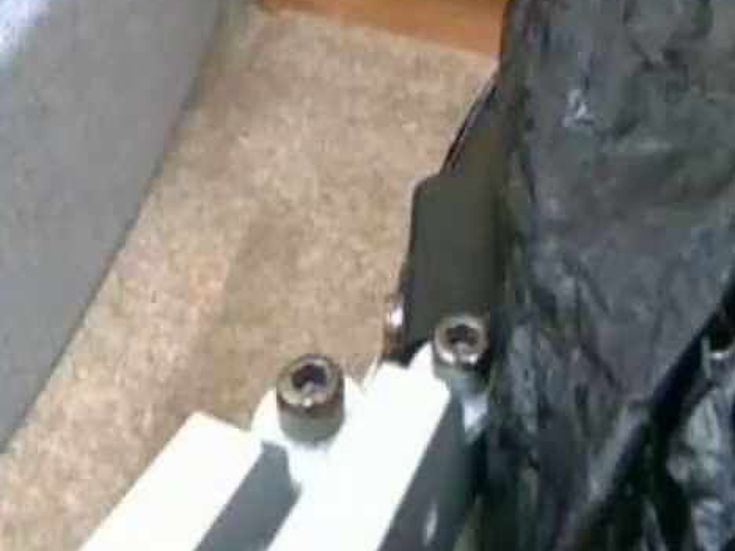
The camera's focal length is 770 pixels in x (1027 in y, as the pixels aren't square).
What's the z-distance of the spot at (628, 32) from the camera?
A. 0.106 m
B. 0.227 m
Answer:
A
distance from camera to the spot at (363, 253)?
A. 0.371 m
B. 0.575 m
Answer:
B
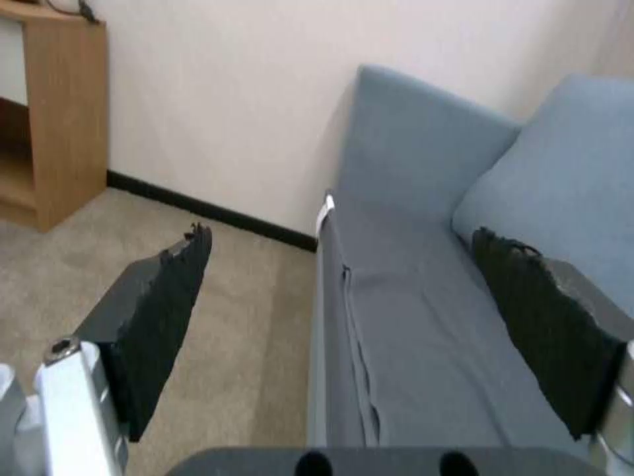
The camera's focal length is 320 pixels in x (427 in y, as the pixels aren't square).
What's the z-distance of the spot at (378, 36) from the camera?
A. 1.889 m
B. 5.815 m
C. 3.314 m
D. 1.077 m
Answer:
D
distance from camera to the spot at (430, 351)?
A. 0.735 m
B. 0.502 m
Answer:
B
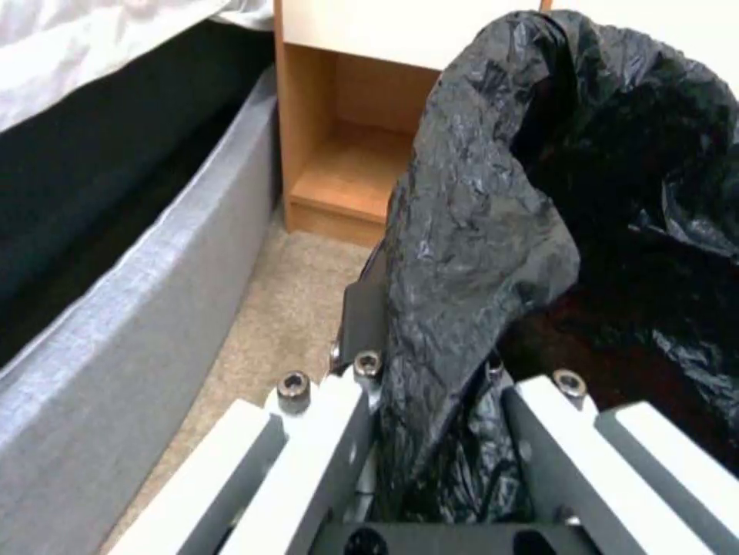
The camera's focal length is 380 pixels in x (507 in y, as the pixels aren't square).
What's the z-distance of the spot at (661, 120) from the camera?
A. 0.162 m
B. 0.239 m
C. 0.519 m
D. 0.352 m
Answer:
A
distance from camera to the spot at (667, 444)?
A. 0.076 m
B. 0.048 m
Answer:
A
